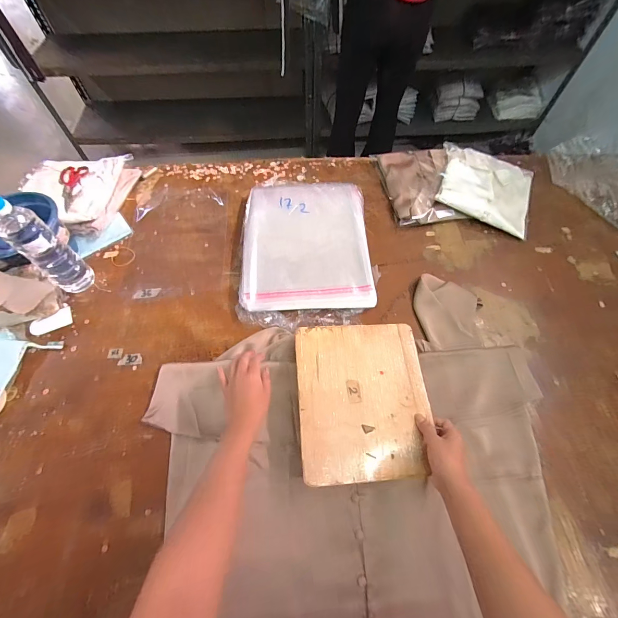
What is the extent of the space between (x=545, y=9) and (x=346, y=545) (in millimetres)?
2366

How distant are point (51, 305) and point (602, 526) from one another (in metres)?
1.186

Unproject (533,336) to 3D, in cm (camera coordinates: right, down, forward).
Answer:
(52.4, 6.5, 72.3)

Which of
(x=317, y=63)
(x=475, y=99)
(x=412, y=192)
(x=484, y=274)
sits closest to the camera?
(x=484, y=274)

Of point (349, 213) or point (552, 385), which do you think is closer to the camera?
point (552, 385)

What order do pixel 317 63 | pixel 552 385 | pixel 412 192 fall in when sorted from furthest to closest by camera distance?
pixel 317 63
pixel 412 192
pixel 552 385

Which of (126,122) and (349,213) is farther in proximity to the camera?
(126,122)

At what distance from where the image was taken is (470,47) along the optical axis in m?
1.610

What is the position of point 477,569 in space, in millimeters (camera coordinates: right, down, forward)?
(209, 324, 384)

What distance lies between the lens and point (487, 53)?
1643 mm

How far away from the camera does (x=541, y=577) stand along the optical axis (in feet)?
1.659

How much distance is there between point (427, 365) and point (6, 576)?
83.8 cm

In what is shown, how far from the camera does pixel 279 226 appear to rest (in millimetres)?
808

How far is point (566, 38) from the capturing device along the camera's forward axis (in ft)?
5.167

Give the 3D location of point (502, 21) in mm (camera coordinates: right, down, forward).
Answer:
(961, -1431, 1539)

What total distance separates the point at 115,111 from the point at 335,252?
2.014 metres

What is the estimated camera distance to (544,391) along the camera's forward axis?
0.655m

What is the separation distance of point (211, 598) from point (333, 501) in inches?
11.80

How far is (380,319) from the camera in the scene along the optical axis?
73.0 cm

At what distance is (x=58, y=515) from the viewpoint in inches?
21.62

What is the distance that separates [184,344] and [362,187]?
670mm

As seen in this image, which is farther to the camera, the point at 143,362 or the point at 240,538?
the point at 143,362

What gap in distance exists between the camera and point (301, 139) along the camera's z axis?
1.925 meters
